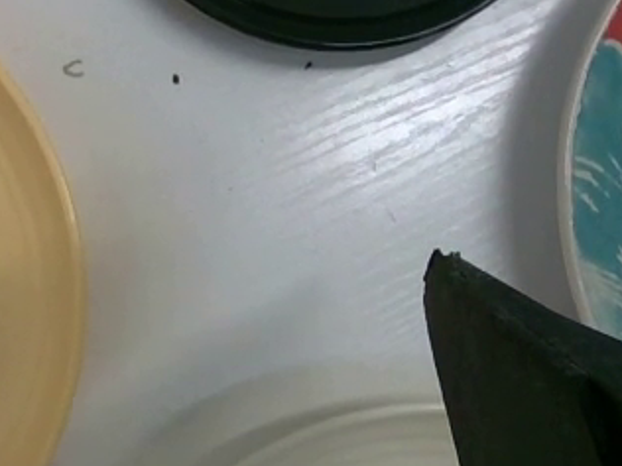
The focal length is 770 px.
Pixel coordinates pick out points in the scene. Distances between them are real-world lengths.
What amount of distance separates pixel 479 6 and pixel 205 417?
0.479ft

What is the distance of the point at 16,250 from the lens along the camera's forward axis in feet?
0.74

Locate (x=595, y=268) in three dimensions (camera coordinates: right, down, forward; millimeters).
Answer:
(78, 9, 223)

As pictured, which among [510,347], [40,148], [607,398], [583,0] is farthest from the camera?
[583,0]

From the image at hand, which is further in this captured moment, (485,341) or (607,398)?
(485,341)

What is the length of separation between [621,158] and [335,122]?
8.2 cm

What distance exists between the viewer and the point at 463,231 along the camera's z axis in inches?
9.53

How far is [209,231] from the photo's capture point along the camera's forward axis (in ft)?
0.77

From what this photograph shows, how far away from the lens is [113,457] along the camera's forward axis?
0.23 meters

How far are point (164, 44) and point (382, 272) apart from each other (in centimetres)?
9.7

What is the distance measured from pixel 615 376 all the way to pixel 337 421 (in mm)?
139

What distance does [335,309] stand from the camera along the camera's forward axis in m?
0.24

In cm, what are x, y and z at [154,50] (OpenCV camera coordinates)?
(-4.9, -5.7, 23.3)

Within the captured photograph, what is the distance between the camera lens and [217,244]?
0.23 m

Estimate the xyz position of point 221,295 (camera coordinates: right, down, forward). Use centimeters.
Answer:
(-2.8, 1.9, 23.5)

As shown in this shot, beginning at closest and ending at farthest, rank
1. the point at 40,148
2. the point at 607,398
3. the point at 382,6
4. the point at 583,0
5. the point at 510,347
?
the point at 607,398 < the point at 510,347 < the point at 40,148 < the point at 382,6 < the point at 583,0

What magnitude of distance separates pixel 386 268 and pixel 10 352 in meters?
0.12

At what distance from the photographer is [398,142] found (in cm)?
24.0

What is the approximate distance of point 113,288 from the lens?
0.23 meters

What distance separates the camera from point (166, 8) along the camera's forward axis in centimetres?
23.3

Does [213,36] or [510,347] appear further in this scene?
[213,36]

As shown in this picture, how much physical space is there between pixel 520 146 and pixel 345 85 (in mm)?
57
